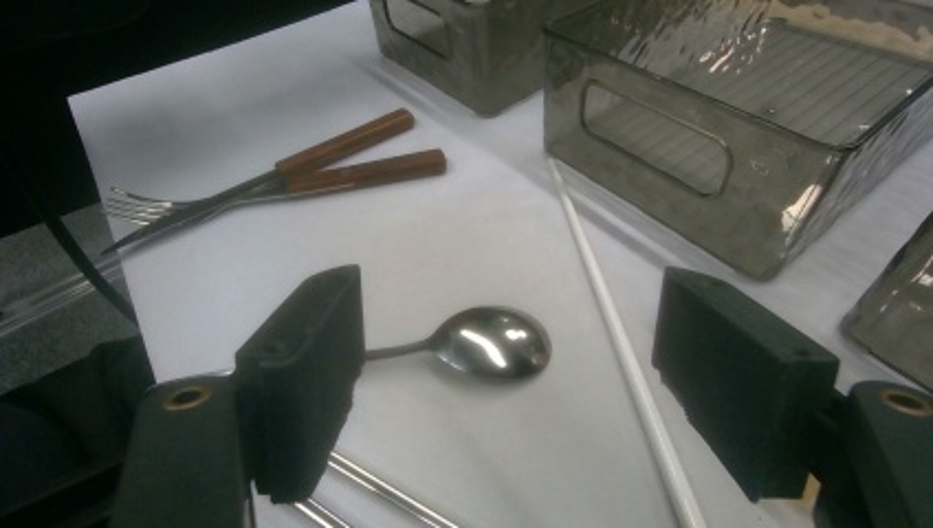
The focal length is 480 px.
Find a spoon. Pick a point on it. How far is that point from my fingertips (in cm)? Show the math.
Where the fingertips would meet: pixel (503, 300), depth ≈ 11.2 cm
Spoon: pixel (485, 339), depth ≈ 20.6 cm
Forward = object depth - fingertip depth = 20.6 - 11.2 = 9.4 cm
Right of the fingertips ≈ 0.0 cm
Down from the fingertips ≈ 2.4 cm
Straight-line distance = √(forward² + right² + down²) = √(9.4² + 0.0² + 2.4²) = 9.7 cm
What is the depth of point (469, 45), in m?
0.30
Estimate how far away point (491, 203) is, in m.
0.27
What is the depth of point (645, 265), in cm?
23.4
